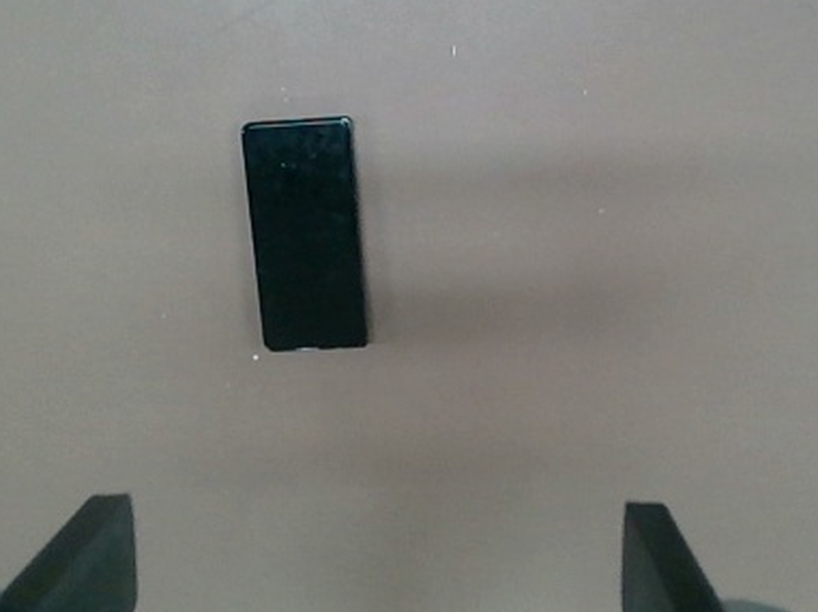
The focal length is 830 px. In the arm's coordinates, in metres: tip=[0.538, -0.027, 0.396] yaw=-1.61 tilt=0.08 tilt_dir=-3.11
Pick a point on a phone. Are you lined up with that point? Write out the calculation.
Phone: at (299, 162)
Spot straight below the gripper: (415, 188)
Error right in the picture ≈ -0.076 m
Error up in the picture ≈ 0.019 m
Picture right, in the arm's axes = (cos(yaw), sin(yaw)) = (cos(-1.61), sin(-1.61)) = (-0.039, -0.999)
Picture up, in the arm's axes = (-sin(yaw), cos(yaw)) = (0.999, -0.039)
Move = error right × picture right + error up × picture up = -0.076 × (-0.039, -0.999) + 0.019 × (0.999, -0.039) = (0.022, 0.075) m
Target = tip + move = (0.538, -0.027) + (0.022, 0.075) = (0.560, 0.048) m
Distance to move = √(0.022² + 0.075²) = 0.078 m
Lined up (within 0.02 m)? 0.078 ≥ 0.02, so no
